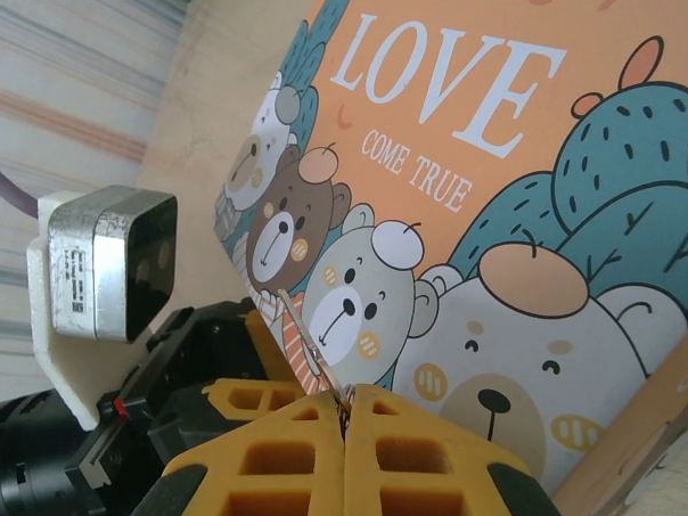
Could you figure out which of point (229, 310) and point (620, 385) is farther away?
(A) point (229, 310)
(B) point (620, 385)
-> A
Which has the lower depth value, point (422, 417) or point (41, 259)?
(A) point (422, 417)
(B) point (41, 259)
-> A
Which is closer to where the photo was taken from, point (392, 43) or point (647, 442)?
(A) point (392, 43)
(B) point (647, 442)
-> B
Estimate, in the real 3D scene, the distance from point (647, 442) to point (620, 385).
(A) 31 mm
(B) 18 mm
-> A
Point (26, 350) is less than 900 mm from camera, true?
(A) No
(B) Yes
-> B
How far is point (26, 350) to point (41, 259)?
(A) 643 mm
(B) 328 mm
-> A
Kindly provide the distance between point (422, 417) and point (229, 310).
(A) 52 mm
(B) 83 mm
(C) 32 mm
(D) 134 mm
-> D
